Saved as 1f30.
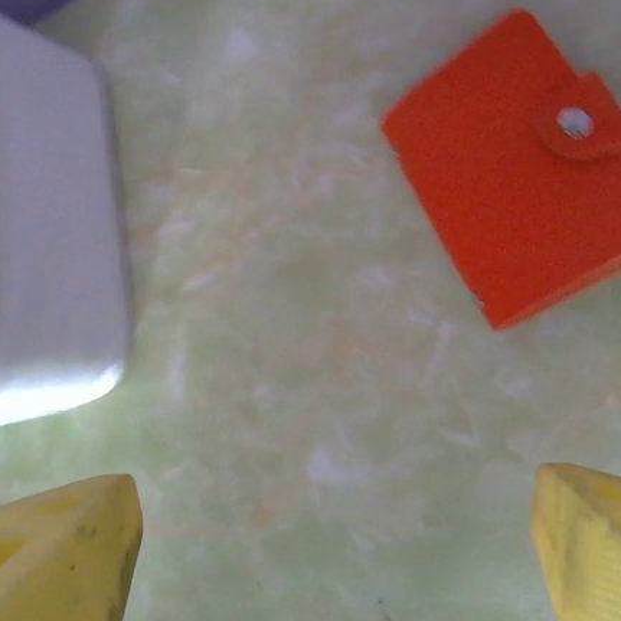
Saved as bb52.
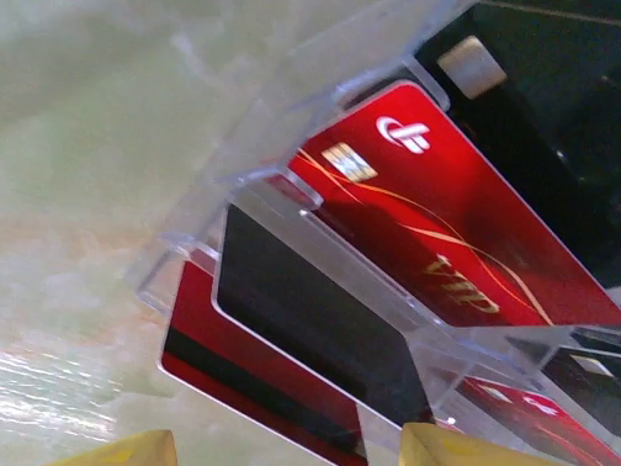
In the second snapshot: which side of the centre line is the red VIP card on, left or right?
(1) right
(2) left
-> (2) left
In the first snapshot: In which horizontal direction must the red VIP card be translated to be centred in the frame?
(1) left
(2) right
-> (1) left
